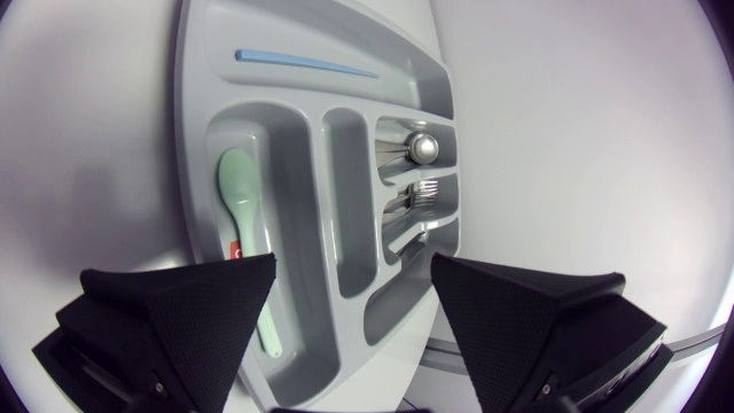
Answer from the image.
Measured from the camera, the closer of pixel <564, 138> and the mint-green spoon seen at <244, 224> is the mint-green spoon seen at <244, 224>.
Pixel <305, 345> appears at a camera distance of 170 mm.
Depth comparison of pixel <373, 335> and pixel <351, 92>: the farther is pixel <351, 92>.
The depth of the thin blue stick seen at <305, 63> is 177 mm.
